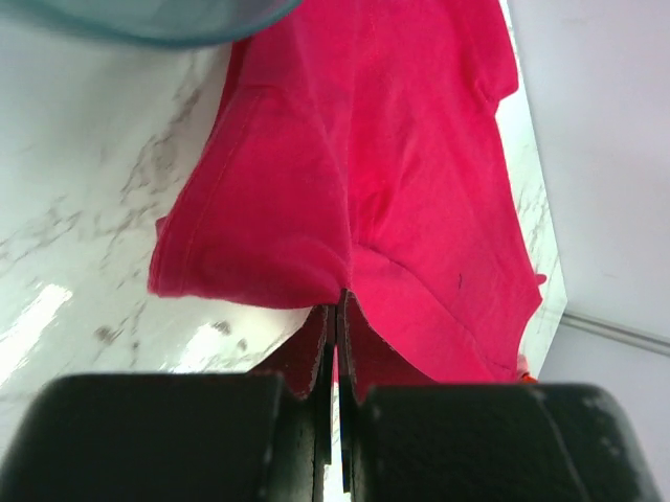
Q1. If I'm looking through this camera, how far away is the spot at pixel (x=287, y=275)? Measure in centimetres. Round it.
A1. 15 cm.

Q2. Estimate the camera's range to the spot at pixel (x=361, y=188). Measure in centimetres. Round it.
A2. 29 cm.

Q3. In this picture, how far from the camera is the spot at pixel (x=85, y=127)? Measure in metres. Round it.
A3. 0.16 m.

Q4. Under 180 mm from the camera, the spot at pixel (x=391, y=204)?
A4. No.

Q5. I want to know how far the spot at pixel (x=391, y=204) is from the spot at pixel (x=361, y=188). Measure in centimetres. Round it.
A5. 3 cm.

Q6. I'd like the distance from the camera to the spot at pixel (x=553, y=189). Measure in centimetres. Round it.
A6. 60 cm.

